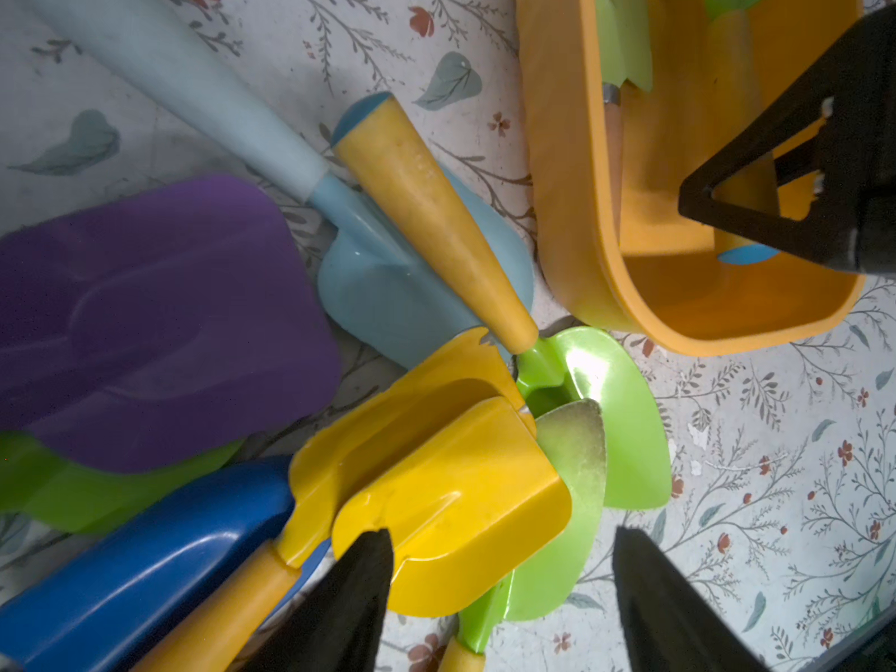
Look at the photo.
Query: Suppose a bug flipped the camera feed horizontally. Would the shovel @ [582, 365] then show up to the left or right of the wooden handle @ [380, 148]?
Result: left
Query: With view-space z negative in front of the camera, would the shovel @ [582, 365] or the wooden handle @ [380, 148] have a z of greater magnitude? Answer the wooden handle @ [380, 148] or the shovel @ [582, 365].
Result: the shovel
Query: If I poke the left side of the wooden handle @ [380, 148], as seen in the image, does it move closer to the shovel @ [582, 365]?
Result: yes
